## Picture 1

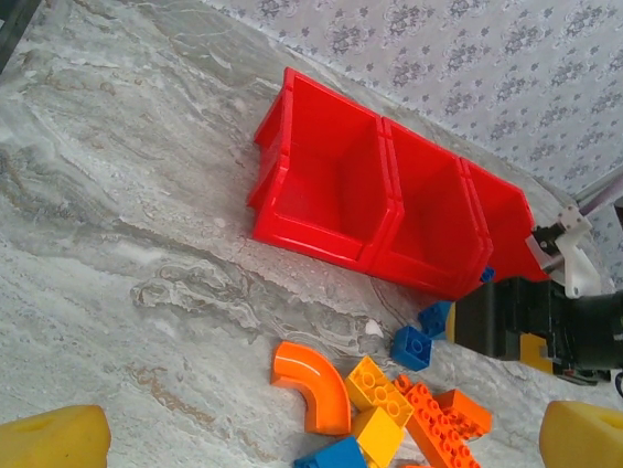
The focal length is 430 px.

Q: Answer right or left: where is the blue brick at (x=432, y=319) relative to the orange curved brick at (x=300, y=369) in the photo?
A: right
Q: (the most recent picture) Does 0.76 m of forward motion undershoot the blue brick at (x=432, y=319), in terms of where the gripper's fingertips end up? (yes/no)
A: No.
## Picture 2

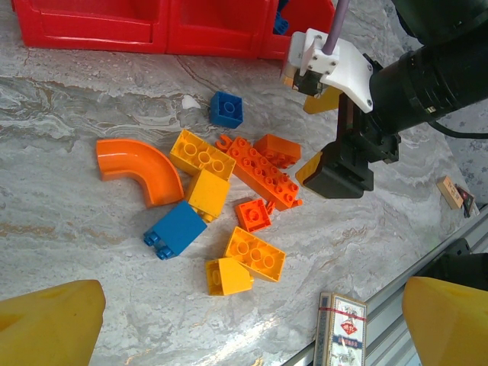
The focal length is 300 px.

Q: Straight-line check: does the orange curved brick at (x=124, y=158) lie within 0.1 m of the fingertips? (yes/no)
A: No.
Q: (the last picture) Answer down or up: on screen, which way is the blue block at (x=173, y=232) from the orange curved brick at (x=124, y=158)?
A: down
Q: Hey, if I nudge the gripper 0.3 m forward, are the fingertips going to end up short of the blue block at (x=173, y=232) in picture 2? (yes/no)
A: No.
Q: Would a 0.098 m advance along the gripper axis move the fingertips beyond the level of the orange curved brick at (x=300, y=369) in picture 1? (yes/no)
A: No.
